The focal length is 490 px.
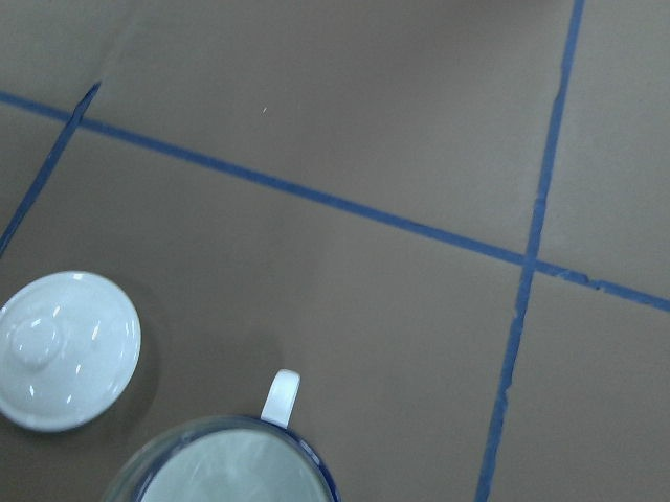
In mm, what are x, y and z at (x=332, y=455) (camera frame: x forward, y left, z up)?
(333, 2, -139)

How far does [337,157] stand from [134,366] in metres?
0.223

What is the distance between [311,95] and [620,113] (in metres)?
0.270

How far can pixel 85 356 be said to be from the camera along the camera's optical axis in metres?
0.343

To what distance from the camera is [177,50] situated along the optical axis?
431mm

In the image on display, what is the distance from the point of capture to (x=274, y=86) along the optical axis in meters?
0.423

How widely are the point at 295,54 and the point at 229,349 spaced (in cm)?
26.3

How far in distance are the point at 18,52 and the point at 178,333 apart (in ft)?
0.970

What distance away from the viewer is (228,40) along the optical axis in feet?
1.430

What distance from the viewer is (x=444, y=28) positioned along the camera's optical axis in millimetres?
445

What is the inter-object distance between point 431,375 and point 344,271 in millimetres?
100

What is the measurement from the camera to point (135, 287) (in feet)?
1.199

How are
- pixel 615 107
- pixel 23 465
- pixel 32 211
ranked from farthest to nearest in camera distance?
pixel 615 107
pixel 32 211
pixel 23 465

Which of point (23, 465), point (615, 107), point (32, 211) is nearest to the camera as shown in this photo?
point (23, 465)

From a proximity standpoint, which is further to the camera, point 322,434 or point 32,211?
point 32,211

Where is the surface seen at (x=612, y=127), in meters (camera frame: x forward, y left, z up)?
(0.420, -0.241, 0.109)

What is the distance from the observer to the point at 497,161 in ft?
1.331

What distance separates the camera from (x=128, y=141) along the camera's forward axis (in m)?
0.402

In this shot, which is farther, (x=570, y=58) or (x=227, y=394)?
(x=570, y=58)

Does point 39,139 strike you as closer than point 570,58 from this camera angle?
Yes

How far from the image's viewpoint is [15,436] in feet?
1.090

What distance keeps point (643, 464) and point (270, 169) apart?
350 millimetres

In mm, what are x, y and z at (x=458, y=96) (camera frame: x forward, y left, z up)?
(424, -107, 137)
